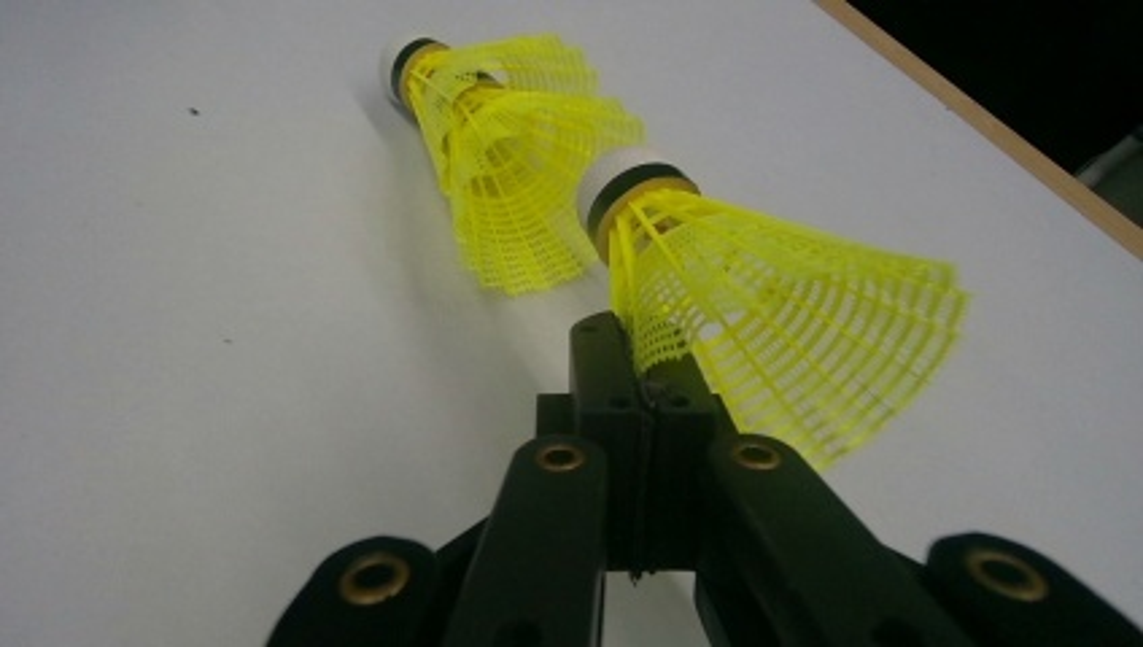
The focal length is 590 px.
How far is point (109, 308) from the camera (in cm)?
14.8
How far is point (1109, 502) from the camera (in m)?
0.204
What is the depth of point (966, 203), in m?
0.296
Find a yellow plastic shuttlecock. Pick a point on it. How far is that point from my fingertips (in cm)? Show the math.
Where the fingertips would meet: at (616, 368), depth ≈ 11.2 cm
Yellow plastic shuttlecock: at (513, 117), depth ≈ 17.1 cm
Ahead = object depth − fingertip depth = 17.1 − 11.2 = 5.9 cm
Right of the fingertips ≈ -2.5 cm
Down from the fingertips ≈ -6.9 cm
Straight-line distance = √(ahead² + right² + down²) = √(5.9² + (-2.5)² + (-6.9)²) = 9.4 cm
